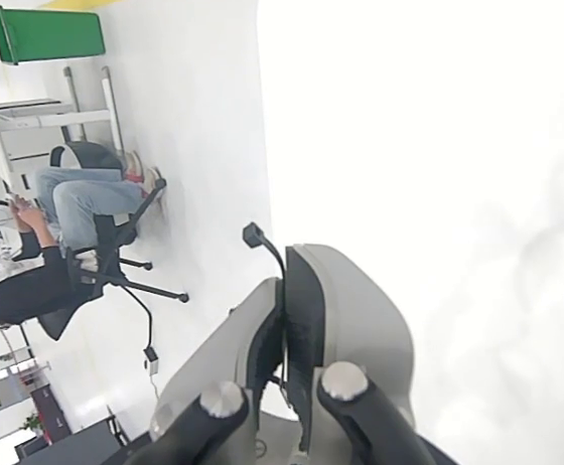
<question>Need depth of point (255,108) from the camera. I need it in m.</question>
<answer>~1.587 m.</answer>
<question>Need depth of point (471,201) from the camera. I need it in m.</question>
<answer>~0.310 m.</answer>
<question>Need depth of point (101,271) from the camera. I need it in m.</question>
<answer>~2.168 m.</answer>
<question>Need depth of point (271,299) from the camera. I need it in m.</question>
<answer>~0.119 m.</answer>
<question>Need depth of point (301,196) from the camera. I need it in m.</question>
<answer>~0.450 m.</answer>
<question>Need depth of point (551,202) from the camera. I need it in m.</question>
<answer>~0.269 m.</answer>
